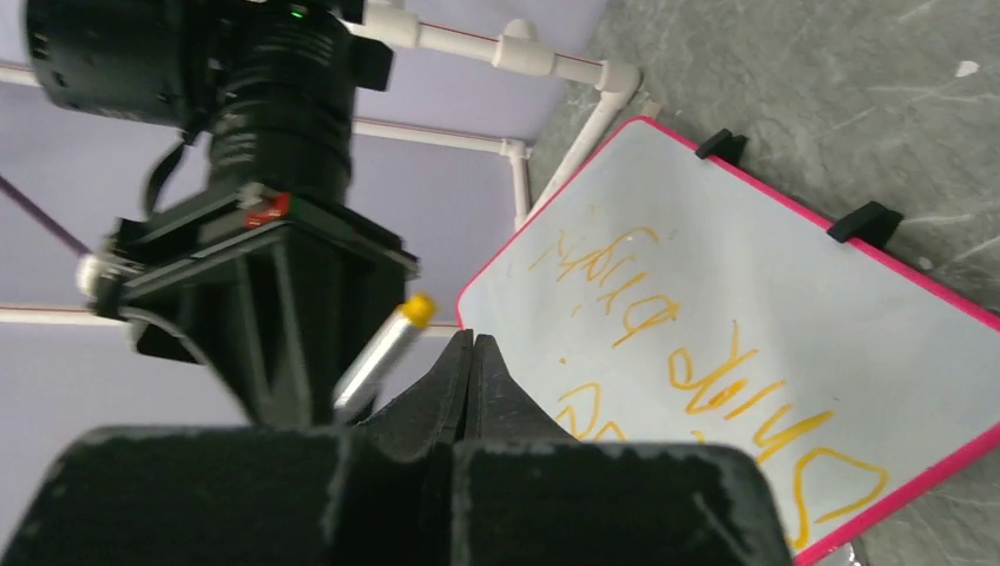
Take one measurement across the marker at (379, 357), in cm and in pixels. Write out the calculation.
True span ≈ 4.8 cm
Edges: (336, 417), (425, 294)
Span in pixels = √((425 - 336)² + (417 - 294)²) = 152 px
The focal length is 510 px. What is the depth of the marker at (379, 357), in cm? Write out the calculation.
Distance from the camera = focal length × true span / span in pixels = 510 × 4.8 / 152 = 16.1 cm
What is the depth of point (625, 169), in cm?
50.8
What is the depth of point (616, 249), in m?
0.456
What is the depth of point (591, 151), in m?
0.701
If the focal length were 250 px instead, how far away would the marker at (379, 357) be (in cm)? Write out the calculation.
Distance from the camera = focal length × true span / span in pixels = 250 × 4.8 / 152 = 7.9 cm
